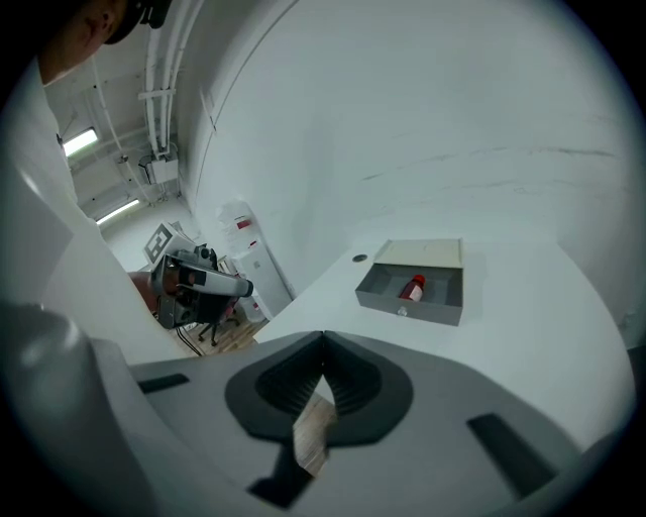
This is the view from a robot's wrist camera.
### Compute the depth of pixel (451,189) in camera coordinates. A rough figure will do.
0.4 m

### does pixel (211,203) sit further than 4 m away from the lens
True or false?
False

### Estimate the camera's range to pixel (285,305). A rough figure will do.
1.5 m

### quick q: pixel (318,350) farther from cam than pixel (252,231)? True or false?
False

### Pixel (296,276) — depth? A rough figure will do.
1.2 m

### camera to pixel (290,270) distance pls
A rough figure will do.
1.3 m

